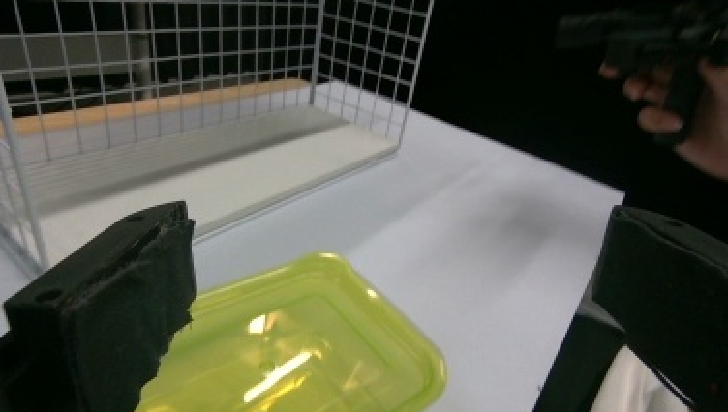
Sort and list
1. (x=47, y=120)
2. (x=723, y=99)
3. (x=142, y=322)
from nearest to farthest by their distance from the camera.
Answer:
(x=142, y=322), (x=723, y=99), (x=47, y=120)

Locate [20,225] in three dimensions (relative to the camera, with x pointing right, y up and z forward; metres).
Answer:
(-0.217, -0.012, 0.257)

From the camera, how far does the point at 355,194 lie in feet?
1.417

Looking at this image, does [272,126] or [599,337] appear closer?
[599,337]

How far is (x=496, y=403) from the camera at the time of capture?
0.248 metres

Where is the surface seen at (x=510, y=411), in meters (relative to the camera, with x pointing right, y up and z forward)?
(0.085, -0.119, 0.245)

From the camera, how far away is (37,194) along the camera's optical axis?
0.311 m

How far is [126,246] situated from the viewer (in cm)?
6.5

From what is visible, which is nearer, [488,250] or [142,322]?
[142,322]

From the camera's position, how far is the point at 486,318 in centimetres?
30.9

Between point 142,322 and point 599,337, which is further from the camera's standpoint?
point 599,337

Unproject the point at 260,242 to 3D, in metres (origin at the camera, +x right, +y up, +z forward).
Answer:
(-0.084, -0.030, 0.337)

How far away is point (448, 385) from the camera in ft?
0.826

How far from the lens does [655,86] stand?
0.356m

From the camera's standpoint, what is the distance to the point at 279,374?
23.7cm

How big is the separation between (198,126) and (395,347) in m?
0.345

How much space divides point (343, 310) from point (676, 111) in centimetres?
31.0

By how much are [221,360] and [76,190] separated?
199 mm

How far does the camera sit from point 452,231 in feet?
1.325

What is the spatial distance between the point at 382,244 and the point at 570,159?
1.530 ft

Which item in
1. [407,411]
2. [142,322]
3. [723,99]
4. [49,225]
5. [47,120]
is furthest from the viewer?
[47,120]

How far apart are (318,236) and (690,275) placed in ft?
0.988

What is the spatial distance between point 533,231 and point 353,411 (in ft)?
0.936
